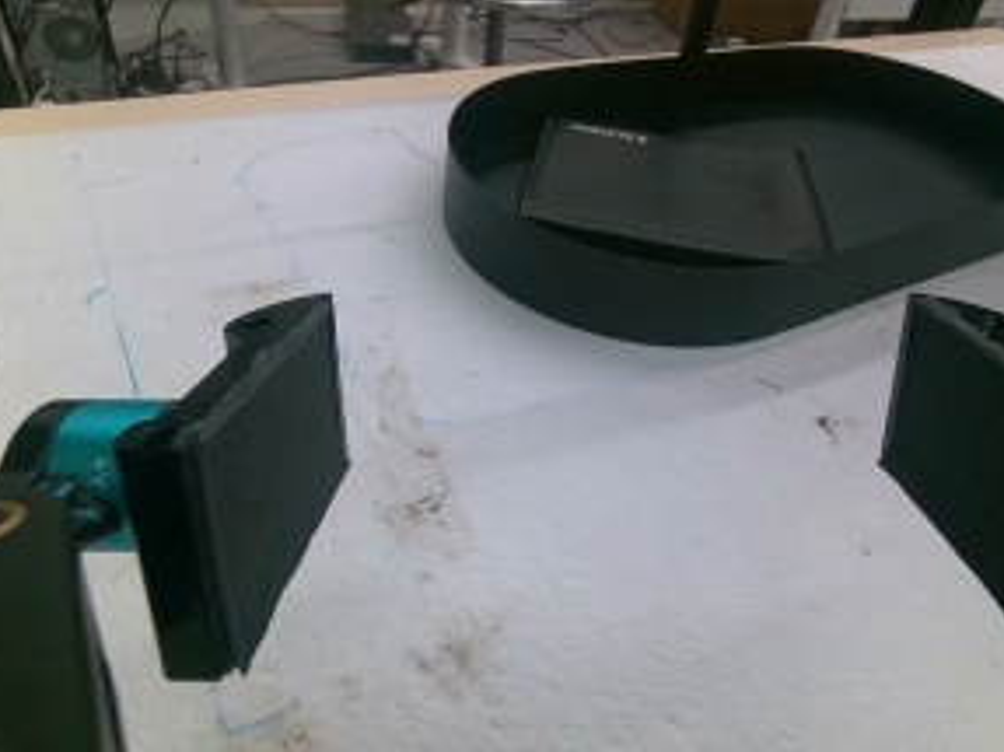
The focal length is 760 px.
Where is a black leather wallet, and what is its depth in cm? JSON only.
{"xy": [687, 194], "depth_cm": 29.2}
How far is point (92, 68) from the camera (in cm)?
134.3
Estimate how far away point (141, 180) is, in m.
0.280
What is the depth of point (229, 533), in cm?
7.2
